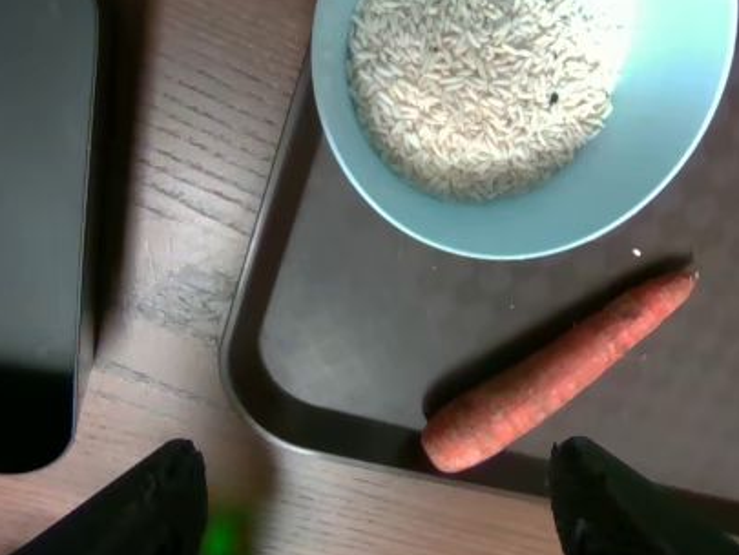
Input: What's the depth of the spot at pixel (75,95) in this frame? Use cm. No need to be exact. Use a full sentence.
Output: The camera is separated from the spot at pixel (75,95) by 20 centimetres.
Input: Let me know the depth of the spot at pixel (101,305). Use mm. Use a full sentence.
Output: In camera coordinates, the spot at pixel (101,305) has a depth of 239 millimetres.
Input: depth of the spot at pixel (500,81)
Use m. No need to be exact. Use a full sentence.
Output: In camera coordinates, the spot at pixel (500,81) has a depth of 0.19 metres.
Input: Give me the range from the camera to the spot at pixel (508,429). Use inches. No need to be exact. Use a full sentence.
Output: The distance between the lens and the spot at pixel (508,429) is 10 inches.
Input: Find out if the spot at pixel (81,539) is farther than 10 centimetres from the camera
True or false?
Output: false
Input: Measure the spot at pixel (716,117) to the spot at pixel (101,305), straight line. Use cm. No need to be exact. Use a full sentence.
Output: The actual distance between the spot at pixel (716,117) and the spot at pixel (101,305) is close to 25 centimetres.
